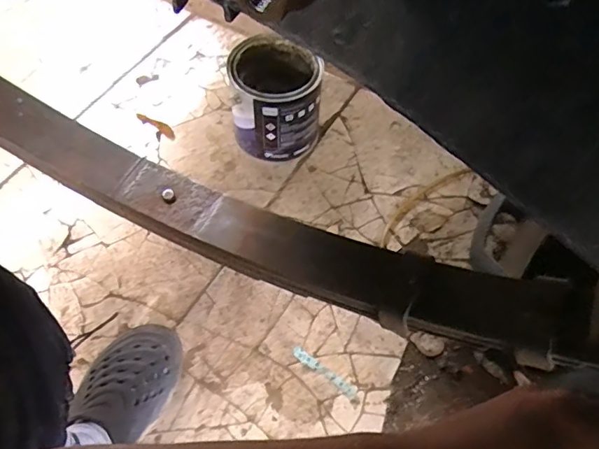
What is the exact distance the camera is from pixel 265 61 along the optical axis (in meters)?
0.81

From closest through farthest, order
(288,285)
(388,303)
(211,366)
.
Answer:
(388,303) < (288,285) < (211,366)

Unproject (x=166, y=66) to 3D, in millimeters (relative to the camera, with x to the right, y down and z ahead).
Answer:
(-246, -291, 926)

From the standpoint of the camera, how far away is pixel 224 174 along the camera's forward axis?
2.721 ft

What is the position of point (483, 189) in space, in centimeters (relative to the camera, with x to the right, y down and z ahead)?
(29.8, -5.6, 81.7)

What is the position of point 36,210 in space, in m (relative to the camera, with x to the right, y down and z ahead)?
(-0.404, -0.022, 0.770)

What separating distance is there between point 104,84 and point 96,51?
77 millimetres

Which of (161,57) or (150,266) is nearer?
(150,266)

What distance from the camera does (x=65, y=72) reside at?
909 millimetres

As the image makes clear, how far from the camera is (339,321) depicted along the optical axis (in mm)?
723

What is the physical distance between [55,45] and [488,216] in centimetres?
82.0

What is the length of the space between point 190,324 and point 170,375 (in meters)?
0.09

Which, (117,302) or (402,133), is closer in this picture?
(117,302)

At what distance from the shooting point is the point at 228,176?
82.8 cm

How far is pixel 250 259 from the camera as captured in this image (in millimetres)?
504

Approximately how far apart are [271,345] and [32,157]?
38.4 cm

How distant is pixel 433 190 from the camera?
82.4 centimetres

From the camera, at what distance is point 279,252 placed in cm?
50.6

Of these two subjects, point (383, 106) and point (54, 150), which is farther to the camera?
point (383, 106)

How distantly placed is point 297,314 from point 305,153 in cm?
28.0

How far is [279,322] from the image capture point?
721 mm

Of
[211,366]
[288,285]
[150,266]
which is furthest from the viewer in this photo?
[150,266]

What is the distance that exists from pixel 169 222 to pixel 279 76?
16.62 inches
